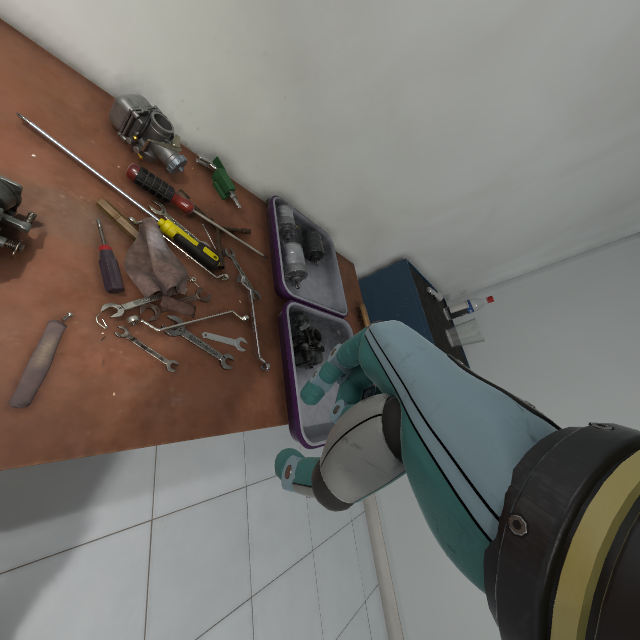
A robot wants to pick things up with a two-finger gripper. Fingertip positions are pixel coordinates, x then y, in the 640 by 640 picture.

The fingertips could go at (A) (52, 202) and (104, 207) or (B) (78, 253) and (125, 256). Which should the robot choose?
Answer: B

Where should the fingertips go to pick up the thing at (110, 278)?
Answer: [[85, 253], [118, 255]]

